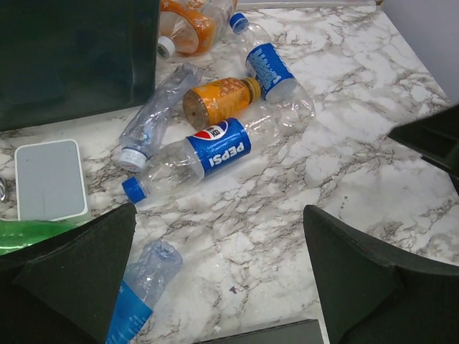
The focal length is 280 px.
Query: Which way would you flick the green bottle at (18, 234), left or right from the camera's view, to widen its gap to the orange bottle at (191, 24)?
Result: left
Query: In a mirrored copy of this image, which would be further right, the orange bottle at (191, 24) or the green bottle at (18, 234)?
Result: the green bottle
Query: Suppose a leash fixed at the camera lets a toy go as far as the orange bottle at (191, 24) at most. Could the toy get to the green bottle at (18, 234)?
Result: yes
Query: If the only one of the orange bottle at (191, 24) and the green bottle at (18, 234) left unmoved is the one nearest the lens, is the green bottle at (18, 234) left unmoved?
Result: yes
